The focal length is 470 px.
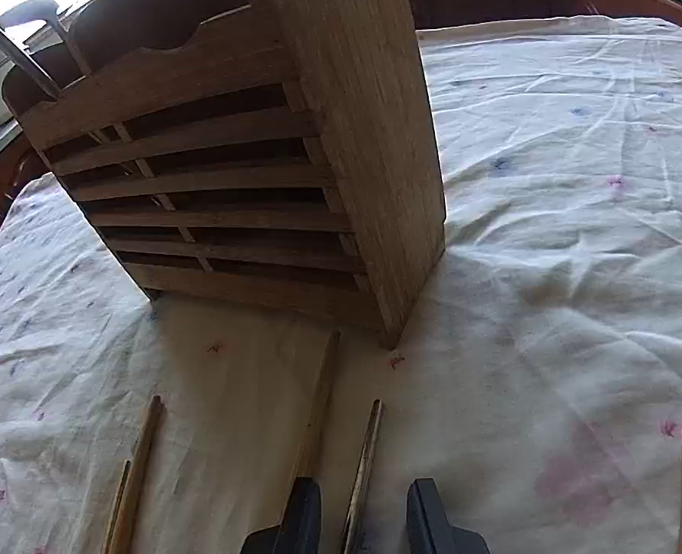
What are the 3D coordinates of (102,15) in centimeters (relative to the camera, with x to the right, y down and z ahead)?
(-7.2, -8.5, 11.7)

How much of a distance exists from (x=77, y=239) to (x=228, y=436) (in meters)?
0.25

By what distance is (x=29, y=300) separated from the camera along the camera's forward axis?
284 mm

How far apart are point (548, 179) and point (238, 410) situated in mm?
167

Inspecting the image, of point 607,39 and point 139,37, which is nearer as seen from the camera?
point 139,37

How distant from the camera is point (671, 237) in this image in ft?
0.52

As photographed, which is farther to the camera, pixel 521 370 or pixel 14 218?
pixel 14 218

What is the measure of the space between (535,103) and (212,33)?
0.744 ft

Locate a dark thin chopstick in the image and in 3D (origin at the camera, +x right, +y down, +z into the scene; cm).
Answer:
[359,496], at (0.5, 6.1, 12.2)

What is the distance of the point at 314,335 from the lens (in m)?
0.17

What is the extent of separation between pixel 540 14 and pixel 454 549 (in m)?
1.20

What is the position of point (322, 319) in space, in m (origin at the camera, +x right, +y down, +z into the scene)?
(-0.007, 0.016, 0.177)

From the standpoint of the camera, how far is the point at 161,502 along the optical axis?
139mm

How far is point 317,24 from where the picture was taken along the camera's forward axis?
0.10m

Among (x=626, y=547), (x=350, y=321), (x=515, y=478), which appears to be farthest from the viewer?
(x=350, y=321)

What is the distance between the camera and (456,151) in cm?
24.0

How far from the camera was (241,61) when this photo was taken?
0.10 metres

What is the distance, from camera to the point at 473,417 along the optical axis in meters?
0.13
